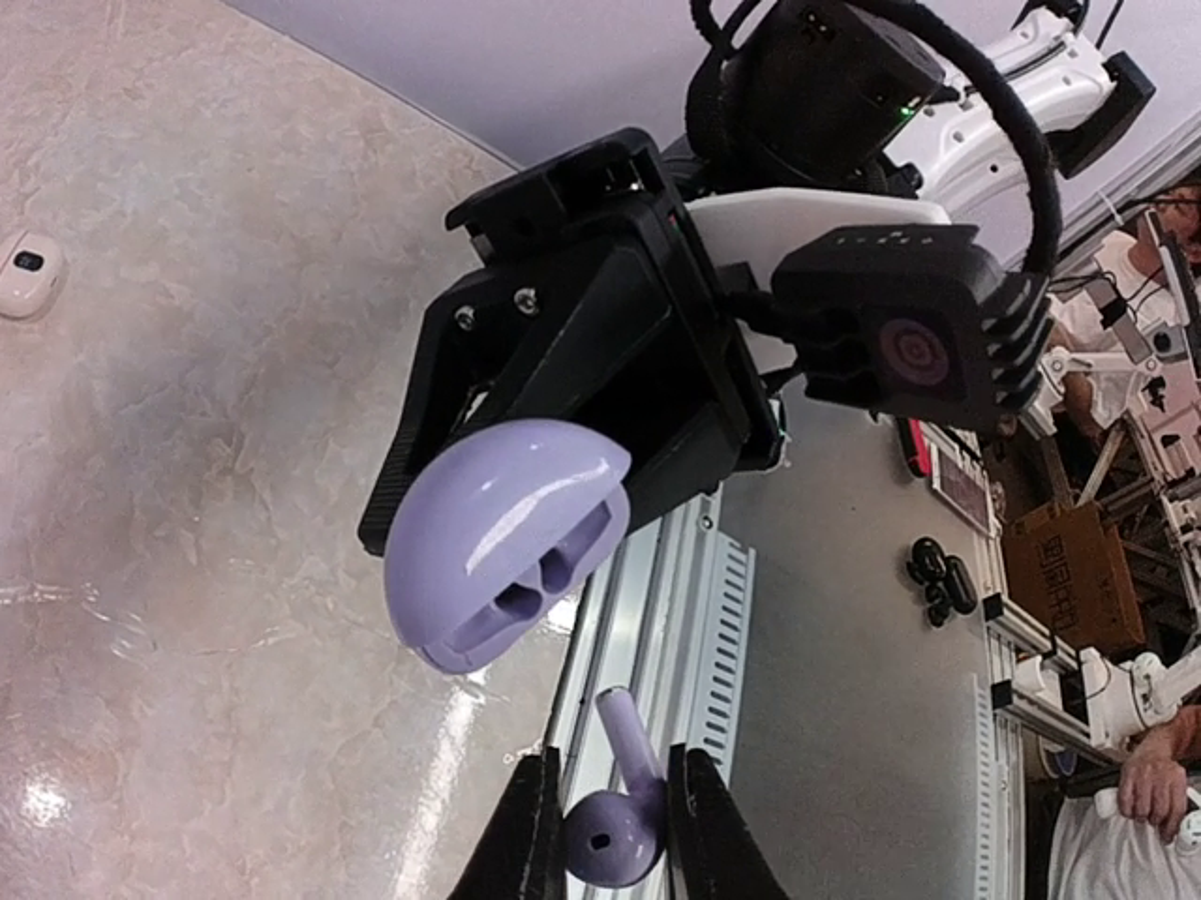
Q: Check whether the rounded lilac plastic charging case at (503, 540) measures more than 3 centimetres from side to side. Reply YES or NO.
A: YES
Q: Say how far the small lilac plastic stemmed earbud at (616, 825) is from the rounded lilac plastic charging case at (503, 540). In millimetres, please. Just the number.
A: 44
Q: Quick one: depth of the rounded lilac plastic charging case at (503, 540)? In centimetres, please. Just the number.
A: 9.2
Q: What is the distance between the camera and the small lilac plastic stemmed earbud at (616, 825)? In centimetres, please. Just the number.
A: 8.3
